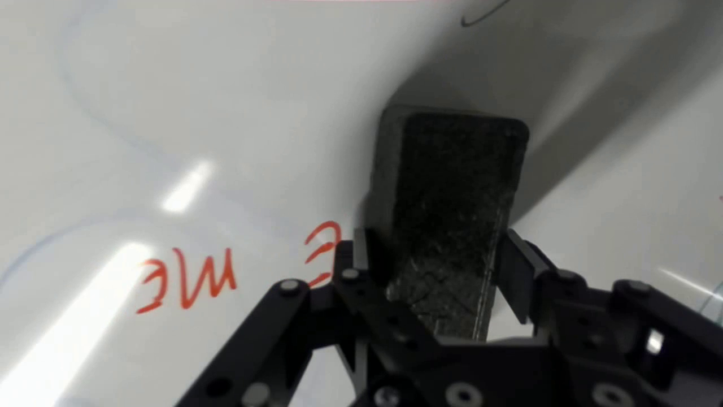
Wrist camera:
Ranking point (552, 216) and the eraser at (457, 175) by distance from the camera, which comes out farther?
Point (552, 216).
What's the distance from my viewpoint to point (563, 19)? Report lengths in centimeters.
17.3 cm.
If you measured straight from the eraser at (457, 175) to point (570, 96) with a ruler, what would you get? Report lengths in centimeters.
8.1 cm.
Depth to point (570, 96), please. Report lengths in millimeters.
184 mm.
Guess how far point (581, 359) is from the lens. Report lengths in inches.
3.4 in.
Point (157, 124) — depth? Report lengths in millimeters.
151 mm.
